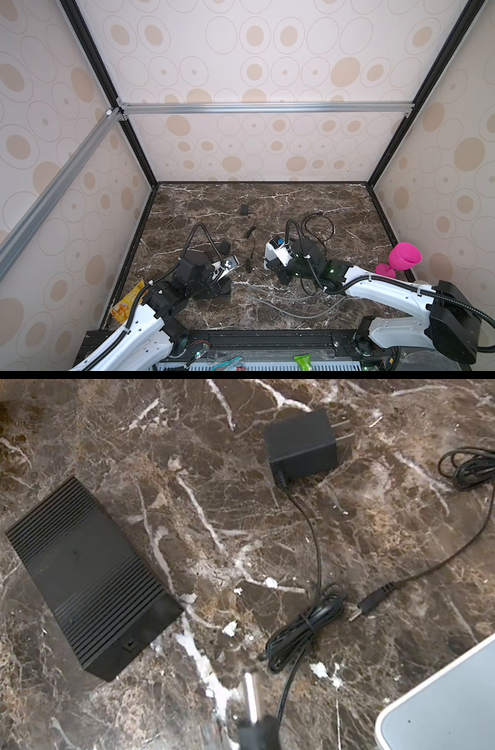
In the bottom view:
The estimated width of the switch located at (x=93, y=576) is sixty-seven millimetres.
Measured point to point, the black adapter located at (x=301, y=443) and the switch located at (x=93, y=576) are one hundred sixty-six millimetres apart.
The distance from the camera to the switch located at (x=93, y=576) comes out to two hundred sixty-four millimetres.
